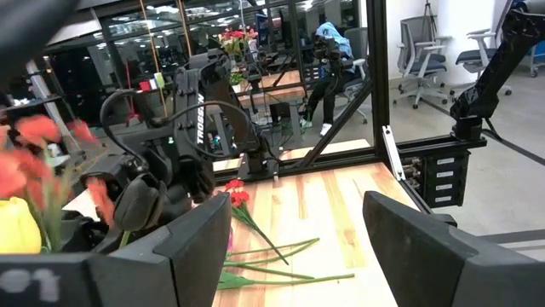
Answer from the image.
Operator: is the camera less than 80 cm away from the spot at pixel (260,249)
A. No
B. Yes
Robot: B
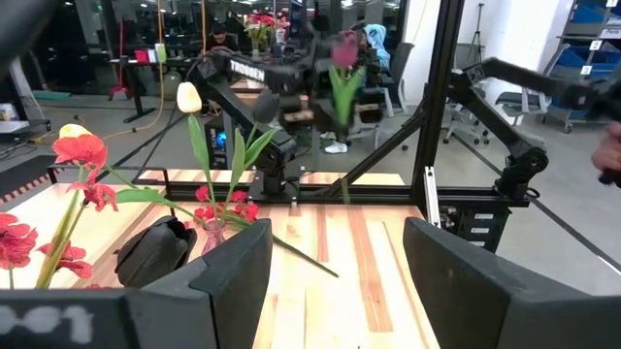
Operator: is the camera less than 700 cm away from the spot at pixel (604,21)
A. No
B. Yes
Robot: B
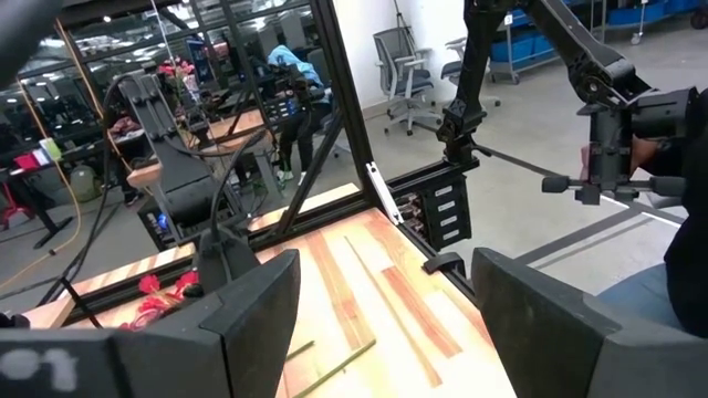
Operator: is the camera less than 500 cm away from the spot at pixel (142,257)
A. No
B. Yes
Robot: B
